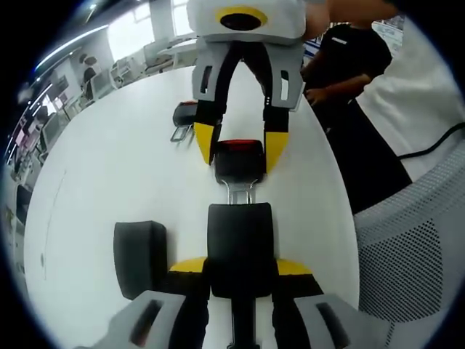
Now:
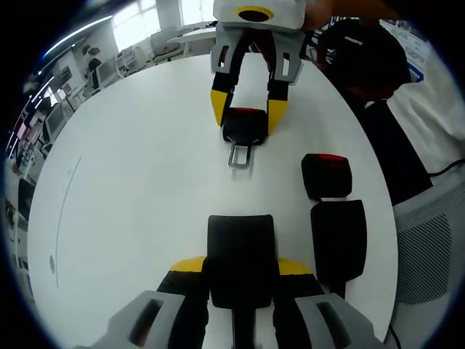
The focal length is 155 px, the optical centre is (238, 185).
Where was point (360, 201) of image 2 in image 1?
[267, 207]
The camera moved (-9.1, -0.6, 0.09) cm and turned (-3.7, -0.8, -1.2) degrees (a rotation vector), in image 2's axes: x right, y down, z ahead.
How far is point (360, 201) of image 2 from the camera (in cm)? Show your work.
Match in image 1: (267, 207)
Lens distortion: too large to triangulate
Estimated depth ≈ 11.1 cm
